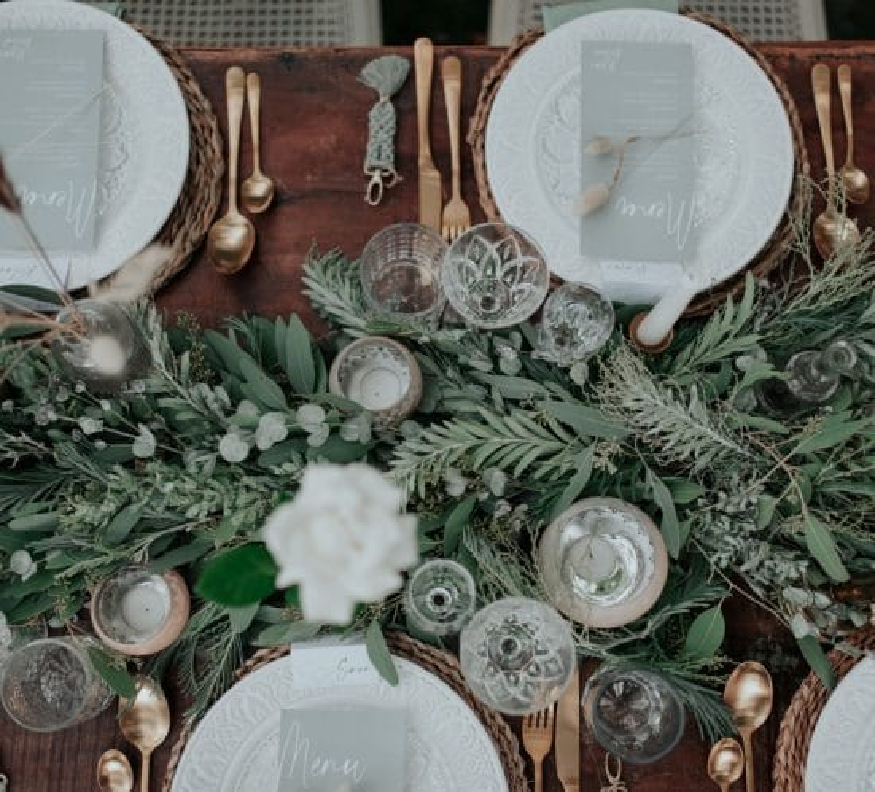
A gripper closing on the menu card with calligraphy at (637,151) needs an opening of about eleven centimetres.
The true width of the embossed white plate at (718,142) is twenty-nine centimetres.
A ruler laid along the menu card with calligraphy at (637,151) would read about twenty-one centimetres.
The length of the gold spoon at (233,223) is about twenty centimetres.
